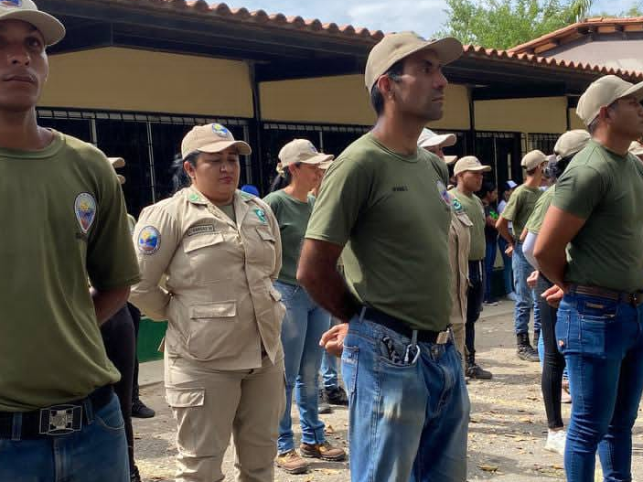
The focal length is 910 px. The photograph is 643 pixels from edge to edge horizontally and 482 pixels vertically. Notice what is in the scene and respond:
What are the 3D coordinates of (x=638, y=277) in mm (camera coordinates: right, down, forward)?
(1420, 165, 4102)

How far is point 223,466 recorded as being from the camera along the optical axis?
5831 millimetres

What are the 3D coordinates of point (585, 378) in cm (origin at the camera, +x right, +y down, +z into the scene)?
(118, 61, 406)

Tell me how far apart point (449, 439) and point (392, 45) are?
140 cm

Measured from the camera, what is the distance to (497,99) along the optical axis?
49.5 ft

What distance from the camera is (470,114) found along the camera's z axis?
15021 millimetres

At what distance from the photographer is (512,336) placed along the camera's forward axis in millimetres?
10775

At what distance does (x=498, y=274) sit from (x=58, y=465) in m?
13.0

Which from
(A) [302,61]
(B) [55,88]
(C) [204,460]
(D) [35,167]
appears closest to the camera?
(D) [35,167]

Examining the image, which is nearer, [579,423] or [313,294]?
[313,294]

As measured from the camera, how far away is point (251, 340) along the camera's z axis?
404cm

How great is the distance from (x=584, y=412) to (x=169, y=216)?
6.81ft

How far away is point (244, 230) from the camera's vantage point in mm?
4250

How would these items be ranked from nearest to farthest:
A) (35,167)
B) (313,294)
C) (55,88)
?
(35,167) < (313,294) < (55,88)

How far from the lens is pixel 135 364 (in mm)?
5528

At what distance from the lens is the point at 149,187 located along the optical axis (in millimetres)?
9879

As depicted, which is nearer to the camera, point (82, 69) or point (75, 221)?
point (75, 221)

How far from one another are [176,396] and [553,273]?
1778 mm

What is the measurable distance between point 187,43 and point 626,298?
6.73 meters

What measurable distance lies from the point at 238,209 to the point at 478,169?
480cm

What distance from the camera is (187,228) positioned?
4.15m

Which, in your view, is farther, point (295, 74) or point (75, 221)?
point (295, 74)

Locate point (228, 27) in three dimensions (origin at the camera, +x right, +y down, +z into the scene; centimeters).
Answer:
(-88, -199, 870)
